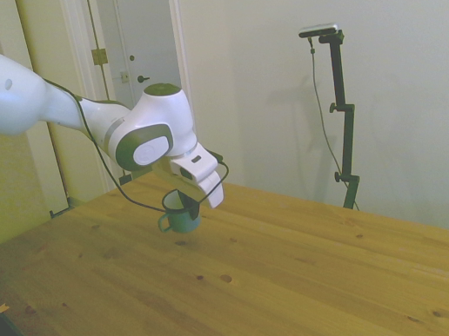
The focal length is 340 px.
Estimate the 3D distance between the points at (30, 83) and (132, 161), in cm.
20.6
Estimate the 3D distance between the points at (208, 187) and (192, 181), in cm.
3.4
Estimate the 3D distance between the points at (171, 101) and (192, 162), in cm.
13.4
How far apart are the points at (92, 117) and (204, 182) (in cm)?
24.8
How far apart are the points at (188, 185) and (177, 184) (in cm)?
4.2
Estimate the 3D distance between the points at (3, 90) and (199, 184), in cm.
37.4
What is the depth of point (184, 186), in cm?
73.9
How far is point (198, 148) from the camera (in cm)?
70.3
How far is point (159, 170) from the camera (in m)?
0.793
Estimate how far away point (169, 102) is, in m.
0.615
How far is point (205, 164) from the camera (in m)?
0.673
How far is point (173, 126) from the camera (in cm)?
63.6
